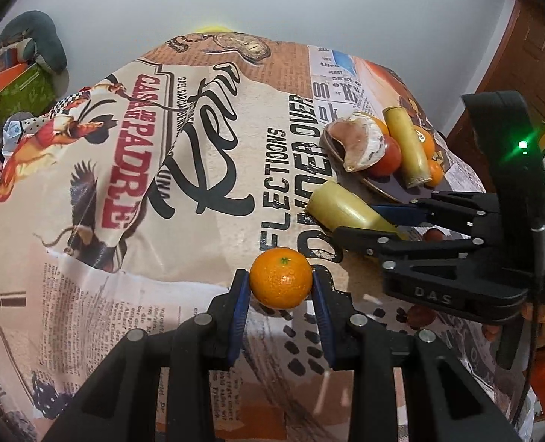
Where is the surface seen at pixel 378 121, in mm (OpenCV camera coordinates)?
(135, -127, 254)

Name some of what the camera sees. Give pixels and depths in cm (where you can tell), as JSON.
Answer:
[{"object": "dark red grape", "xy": [434, 234], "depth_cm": 19.6}, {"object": "wooden door", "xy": [538, 62]}, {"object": "small orange mandarin", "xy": [281, 278], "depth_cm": 10.7}]

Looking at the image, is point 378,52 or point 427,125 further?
point 378,52

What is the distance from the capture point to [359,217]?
6.64 inches

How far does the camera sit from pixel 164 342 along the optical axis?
0.224 ft

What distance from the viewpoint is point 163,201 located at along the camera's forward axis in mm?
163

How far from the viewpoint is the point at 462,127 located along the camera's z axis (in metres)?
1.457

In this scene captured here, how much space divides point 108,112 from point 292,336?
279mm

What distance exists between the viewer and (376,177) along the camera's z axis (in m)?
0.239

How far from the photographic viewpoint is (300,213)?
191 millimetres

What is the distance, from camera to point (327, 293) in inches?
3.76

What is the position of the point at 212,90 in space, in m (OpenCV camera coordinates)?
(-0.074, -0.156, 0.239)

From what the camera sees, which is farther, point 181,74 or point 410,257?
point 181,74

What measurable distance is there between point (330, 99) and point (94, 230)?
39.2 cm

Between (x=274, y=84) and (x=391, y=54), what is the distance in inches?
52.95

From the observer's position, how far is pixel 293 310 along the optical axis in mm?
142

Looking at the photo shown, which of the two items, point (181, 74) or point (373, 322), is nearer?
point (373, 322)

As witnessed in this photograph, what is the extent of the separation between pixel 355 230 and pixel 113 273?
0.177m
